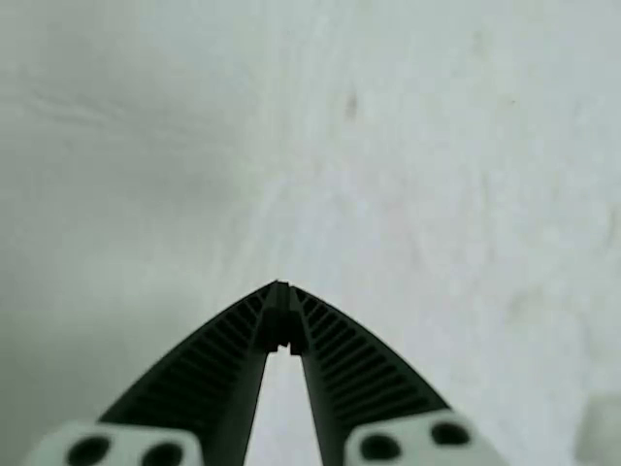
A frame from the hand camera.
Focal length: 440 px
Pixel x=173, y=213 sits 18.4 cm from the camera.
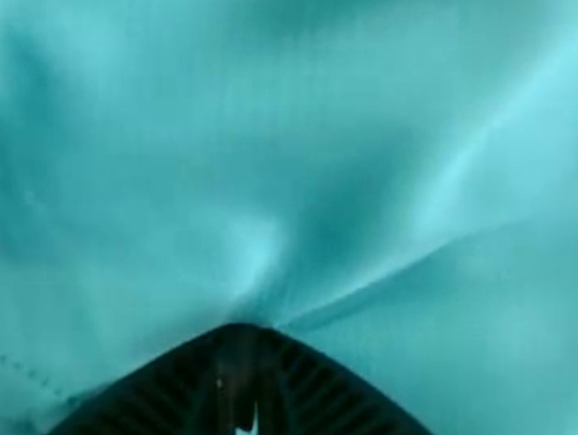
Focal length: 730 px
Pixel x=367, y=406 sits 10.6 cm from the camera.
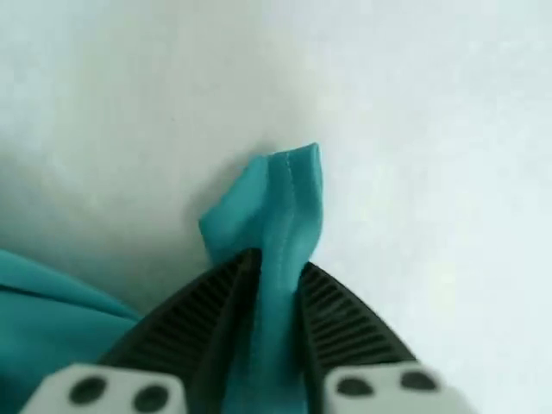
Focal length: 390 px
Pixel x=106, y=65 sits 12.7 cm from the camera.
